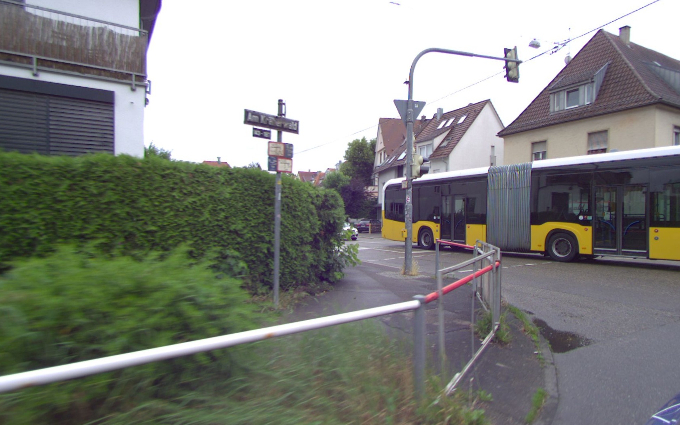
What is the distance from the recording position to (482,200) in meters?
15.1

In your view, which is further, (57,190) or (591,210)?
(591,210)

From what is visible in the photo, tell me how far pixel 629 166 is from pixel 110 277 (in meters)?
13.2

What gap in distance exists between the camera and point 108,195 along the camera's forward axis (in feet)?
15.0

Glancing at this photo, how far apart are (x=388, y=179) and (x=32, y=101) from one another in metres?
15.3

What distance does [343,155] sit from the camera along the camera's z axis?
67.0m

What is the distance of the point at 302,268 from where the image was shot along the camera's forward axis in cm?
679

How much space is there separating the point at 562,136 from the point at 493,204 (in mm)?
15047

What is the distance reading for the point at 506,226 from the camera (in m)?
14.5

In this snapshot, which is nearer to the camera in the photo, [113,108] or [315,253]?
[315,253]

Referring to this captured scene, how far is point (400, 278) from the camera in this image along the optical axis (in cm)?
867

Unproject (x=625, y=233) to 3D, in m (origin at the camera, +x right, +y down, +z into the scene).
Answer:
(9.75, 0.70, 13.53)

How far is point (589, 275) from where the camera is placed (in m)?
9.56

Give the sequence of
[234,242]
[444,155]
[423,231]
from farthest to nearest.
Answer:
[444,155] → [423,231] → [234,242]

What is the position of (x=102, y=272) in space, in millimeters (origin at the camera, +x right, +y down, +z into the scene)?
(-2724, 665, 4618)

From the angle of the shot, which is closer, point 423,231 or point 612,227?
point 612,227

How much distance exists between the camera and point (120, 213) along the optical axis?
468 centimetres

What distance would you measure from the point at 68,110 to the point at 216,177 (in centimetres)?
469

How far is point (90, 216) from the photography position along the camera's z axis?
4.51m

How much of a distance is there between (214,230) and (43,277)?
1920mm

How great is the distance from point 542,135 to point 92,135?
2732cm

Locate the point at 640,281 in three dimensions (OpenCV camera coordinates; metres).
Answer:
(6.60, 1.47, 8.70)

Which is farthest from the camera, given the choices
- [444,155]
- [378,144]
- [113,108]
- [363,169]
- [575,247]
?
[363,169]
